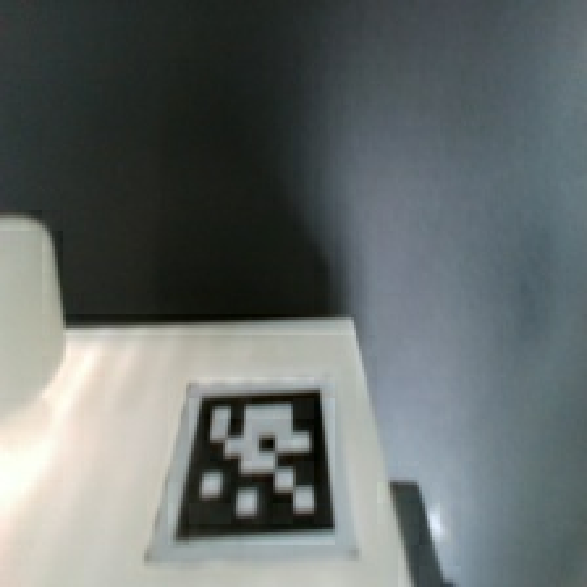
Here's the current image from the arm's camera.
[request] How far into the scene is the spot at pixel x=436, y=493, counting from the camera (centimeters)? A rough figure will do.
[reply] Its depth is about 10 cm.
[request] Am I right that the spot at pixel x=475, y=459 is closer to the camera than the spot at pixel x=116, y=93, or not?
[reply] No
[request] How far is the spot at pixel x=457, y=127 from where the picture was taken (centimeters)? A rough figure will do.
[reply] 8 cm, roughly.
